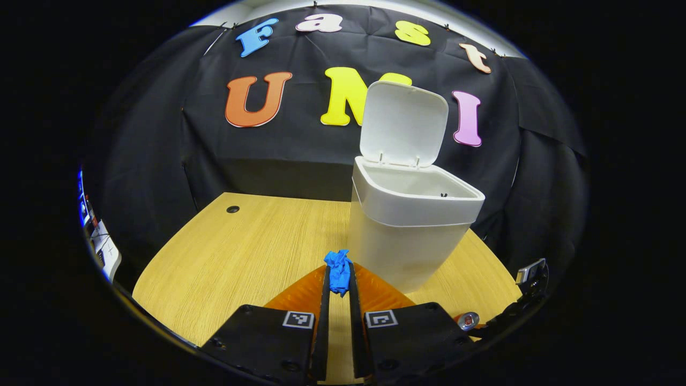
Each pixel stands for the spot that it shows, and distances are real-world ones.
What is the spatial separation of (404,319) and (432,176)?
344 mm

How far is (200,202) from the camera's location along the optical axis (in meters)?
0.666

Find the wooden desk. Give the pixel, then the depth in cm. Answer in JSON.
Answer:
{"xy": [241, 252], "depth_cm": 36.6}

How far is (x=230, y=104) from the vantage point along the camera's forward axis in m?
0.494

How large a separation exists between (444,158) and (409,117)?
1.407 feet

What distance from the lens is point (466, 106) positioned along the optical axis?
482mm

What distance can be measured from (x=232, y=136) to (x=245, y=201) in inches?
12.35

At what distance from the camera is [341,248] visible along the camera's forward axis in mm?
445

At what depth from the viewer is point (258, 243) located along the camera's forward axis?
0.413 meters

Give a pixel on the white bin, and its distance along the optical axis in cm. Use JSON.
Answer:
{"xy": [407, 241], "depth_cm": 20.1}

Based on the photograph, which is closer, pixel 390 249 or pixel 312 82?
pixel 390 249

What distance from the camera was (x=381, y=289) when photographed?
0.313ft

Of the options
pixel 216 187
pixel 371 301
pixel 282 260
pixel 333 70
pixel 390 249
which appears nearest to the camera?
pixel 371 301

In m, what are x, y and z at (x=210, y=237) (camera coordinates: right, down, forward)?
(-0.379, 0.136, 0.381)

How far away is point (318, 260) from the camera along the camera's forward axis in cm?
39.3

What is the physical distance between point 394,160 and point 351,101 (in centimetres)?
38.1

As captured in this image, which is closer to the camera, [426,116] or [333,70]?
[426,116]

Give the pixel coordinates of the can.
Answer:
(468, 320)

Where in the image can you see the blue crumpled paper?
(337, 262)

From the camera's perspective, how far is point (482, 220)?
2.343 feet

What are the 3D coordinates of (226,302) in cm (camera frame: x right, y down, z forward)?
(-22.8, 24.0, 21.9)
